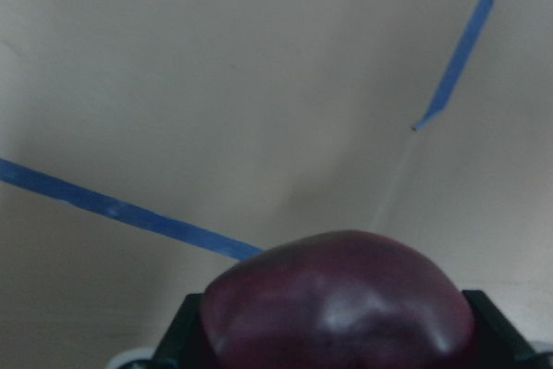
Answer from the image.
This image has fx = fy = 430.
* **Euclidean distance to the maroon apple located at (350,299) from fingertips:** 3.2 cm
